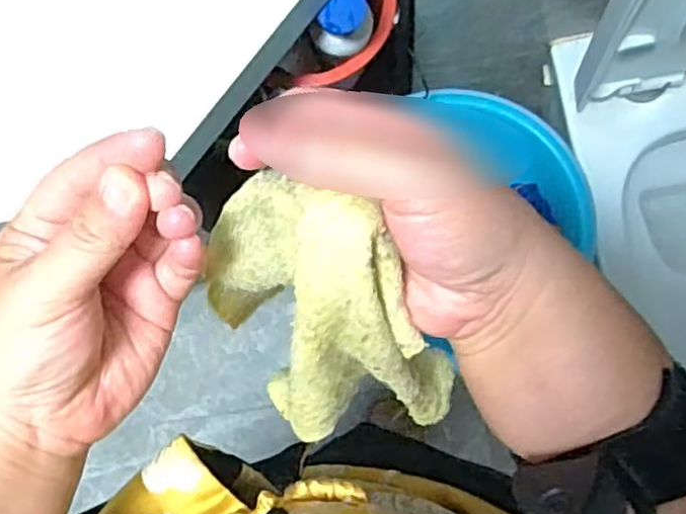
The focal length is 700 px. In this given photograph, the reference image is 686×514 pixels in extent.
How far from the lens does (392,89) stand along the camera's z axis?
1042 mm

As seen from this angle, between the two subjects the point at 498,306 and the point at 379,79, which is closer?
the point at 498,306

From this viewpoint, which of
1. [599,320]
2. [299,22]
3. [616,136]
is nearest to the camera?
[599,320]

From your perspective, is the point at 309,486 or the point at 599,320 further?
the point at 309,486

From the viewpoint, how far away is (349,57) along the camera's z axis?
70.8cm

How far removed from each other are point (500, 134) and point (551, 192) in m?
0.102

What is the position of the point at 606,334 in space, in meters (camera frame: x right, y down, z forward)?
(0.097, 0.029, 0.261)

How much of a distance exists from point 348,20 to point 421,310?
1.367ft

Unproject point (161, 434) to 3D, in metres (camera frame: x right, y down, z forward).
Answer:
(-0.345, 0.338, 1.307)

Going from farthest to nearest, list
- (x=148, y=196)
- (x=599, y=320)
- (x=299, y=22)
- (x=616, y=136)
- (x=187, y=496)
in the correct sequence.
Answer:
1. (x=616, y=136)
2. (x=299, y=22)
3. (x=187, y=496)
4. (x=599, y=320)
5. (x=148, y=196)

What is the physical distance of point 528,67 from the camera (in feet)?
3.399

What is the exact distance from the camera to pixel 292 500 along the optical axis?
1.082ft

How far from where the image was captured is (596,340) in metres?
0.261

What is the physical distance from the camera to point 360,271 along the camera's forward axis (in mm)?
250

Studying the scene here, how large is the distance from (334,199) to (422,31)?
68.6cm

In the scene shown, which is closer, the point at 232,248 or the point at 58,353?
the point at 58,353

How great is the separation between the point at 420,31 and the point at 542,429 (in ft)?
2.269

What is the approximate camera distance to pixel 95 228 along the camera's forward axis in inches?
9.34

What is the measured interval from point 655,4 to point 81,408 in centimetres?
68.9

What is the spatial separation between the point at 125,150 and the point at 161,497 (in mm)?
183

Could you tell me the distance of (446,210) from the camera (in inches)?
9.43

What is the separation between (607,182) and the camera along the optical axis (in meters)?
0.949

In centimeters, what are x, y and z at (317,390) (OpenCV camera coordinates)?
(-1.2, 6.2, 32.4)
